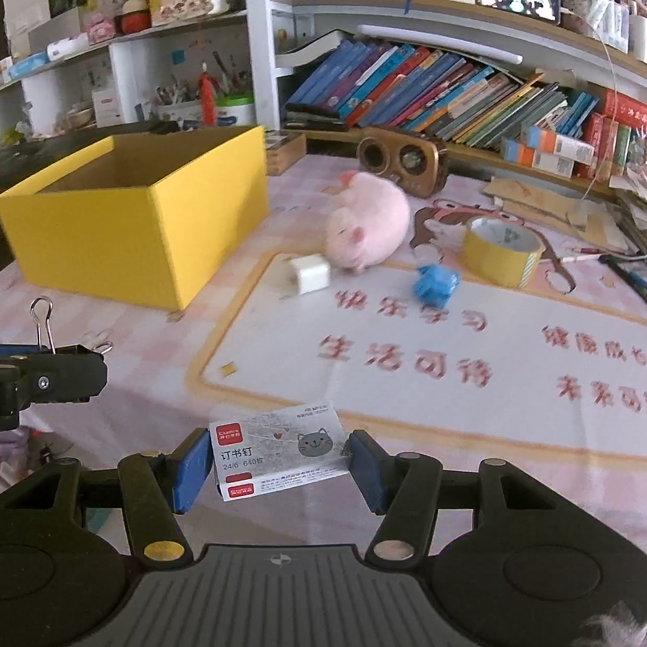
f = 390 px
Where along the depth axis is the white charger cube at (311, 272), counting from the camera (inches)? Digits only. Answer: 13.0
Compared to 2 inches, is the white charger cube at (311, 272) wider? Answer: no
Is the yellow cardboard box at (137, 218) nearer the camera than the yellow tape roll at (503, 253), or is it the reverse? Answer: yellow cardboard box
